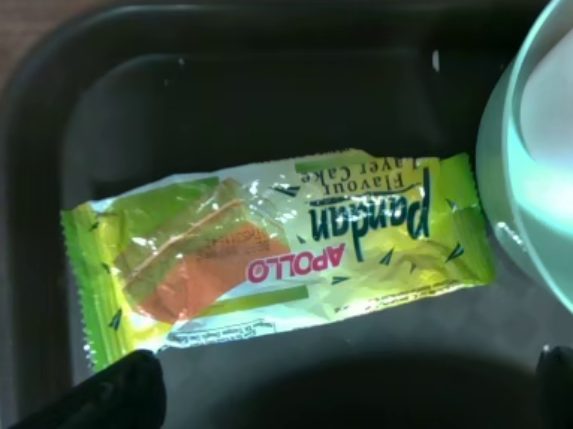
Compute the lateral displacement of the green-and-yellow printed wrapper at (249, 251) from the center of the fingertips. About 1.2in left, I think.
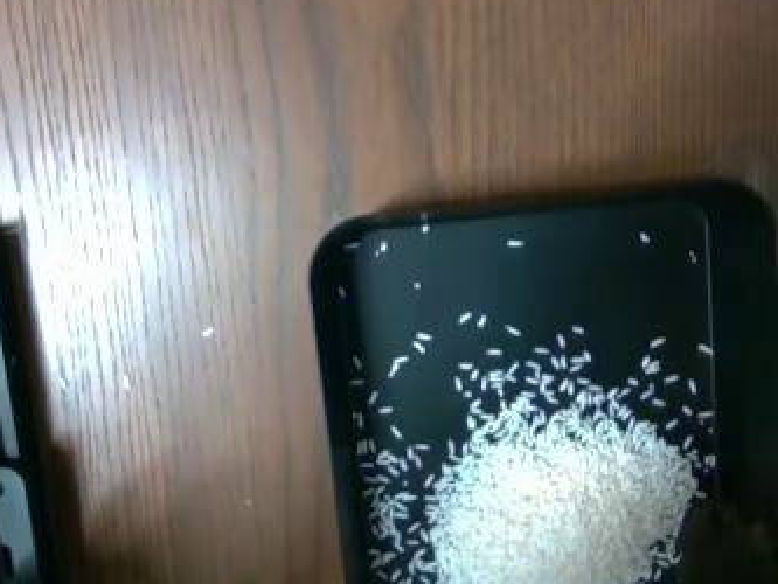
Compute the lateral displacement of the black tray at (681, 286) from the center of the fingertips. About 6.2in right, I think.
